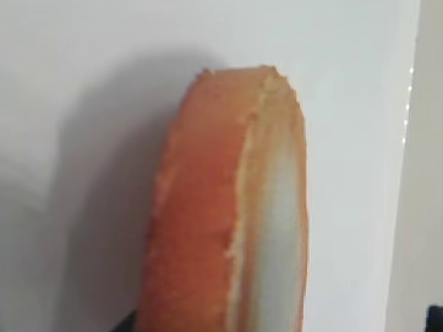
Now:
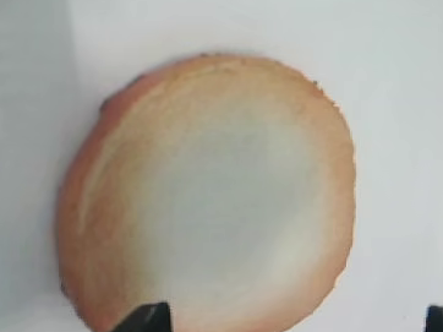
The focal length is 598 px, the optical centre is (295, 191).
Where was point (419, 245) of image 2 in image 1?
[350, 271]
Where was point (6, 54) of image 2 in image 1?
out of view
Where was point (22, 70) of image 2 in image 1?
out of view
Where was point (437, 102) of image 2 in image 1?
[369, 108]
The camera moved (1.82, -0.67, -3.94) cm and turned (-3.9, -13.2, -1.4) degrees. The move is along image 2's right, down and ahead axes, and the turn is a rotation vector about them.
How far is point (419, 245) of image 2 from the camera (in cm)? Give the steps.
Match in image 1: (350, 271)
Lens distortion: small
Without the rotation = (350, 271) rotated by (3.9, 13.2, 1.4) degrees = (492, 236)
Shift in x = 492 - 419 = 73 px
Pixels from centre = 492 - 295 = 197 px
Depth = (focal length × move right - pixels from centre × move ahead) / shift = (598 × 1.82 - 197 × (-3.94)) / 73 = (1088.36 - (-776.18)) / 73 = 1864.54 / 73 = 25.5 cm
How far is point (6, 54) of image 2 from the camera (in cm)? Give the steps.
Match in image 1: out of view, so can't triangulate
Estimated depth ≈ 14.2 cm
